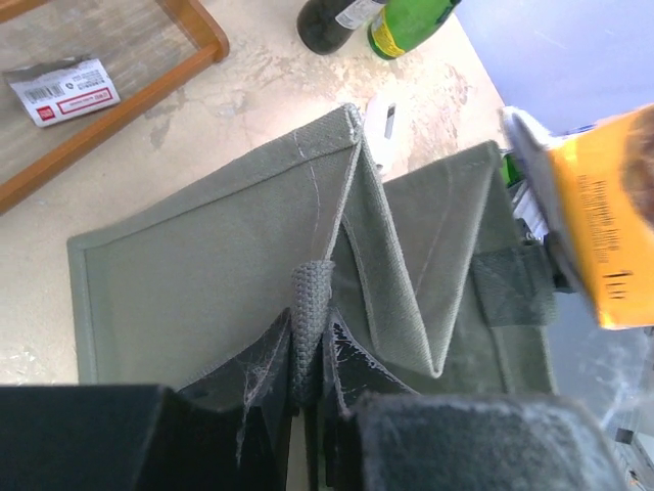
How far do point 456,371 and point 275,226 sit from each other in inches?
7.54

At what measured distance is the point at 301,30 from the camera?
1.570 ft

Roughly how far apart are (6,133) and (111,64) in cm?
10.8

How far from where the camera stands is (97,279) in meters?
0.29

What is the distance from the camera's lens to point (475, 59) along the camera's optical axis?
0.70 metres

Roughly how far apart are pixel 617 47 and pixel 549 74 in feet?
0.33

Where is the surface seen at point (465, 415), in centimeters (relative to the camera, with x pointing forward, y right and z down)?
(3.2, 1.1, 1.3)

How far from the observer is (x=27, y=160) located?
0.31 m

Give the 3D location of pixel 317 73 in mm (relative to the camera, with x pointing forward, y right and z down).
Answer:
(496, -19, -220)

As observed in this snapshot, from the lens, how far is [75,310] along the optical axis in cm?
31.8

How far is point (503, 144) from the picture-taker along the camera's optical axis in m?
0.72

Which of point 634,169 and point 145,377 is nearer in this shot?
point 634,169

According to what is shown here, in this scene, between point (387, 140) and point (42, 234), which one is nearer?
point (42, 234)

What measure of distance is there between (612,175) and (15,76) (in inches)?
15.39

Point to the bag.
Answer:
[204, 276]

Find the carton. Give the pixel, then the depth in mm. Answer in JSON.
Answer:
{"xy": [603, 220], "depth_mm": 141}

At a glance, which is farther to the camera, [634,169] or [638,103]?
[638,103]

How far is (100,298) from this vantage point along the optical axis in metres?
0.29

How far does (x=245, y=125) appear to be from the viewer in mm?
431
